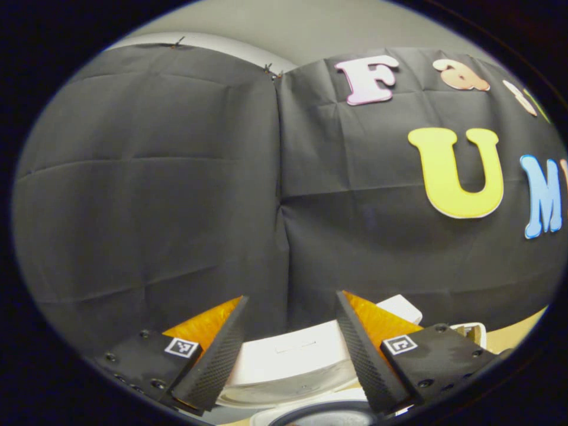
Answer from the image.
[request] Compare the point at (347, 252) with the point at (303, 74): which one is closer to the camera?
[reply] the point at (347, 252)
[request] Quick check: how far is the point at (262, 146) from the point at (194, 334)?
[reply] approximately 30.5in
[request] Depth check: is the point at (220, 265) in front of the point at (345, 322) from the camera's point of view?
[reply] no
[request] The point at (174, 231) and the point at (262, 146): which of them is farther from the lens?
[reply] the point at (262, 146)
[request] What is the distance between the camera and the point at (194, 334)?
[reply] approximately 3.2in
